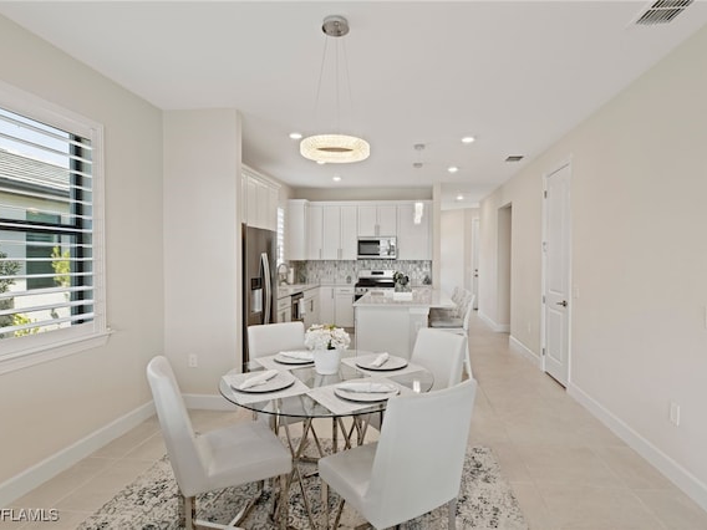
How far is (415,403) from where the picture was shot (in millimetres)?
1452

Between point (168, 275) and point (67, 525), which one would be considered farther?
point (168, 275)

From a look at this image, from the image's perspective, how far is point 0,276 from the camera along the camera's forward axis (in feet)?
7.60

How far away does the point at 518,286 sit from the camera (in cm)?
611

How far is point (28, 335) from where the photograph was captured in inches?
101

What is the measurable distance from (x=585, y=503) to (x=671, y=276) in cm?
148

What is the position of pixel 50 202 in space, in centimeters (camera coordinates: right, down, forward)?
(-194, -40, 271)

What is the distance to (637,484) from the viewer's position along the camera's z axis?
243 centimetres

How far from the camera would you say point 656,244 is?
266 centimetres

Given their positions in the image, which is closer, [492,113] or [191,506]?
[191,506]

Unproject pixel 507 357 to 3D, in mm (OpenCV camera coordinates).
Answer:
(2163, 1303, 5632)

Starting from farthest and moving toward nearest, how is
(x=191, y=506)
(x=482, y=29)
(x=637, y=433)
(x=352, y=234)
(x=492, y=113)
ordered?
(x=352, y=234) → (x=492, y=113) → (x=637, y=433) → (x=482, y=29) → (x=191, y=506)

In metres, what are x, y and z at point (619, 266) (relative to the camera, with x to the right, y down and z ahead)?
(2.10, 0.02, 3.12)

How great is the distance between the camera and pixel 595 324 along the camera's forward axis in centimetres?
352

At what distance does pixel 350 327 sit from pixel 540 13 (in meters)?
6.03

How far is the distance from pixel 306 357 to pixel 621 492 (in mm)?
2047

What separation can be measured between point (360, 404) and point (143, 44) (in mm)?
2559

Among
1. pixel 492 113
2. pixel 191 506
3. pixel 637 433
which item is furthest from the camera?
pixel 492 113

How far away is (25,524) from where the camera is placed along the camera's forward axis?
2.19 meters

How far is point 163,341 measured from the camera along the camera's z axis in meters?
3.84

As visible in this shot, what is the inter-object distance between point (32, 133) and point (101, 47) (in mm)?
695

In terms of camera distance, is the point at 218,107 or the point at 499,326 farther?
the point at 499,326

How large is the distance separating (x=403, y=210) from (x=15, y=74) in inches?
221
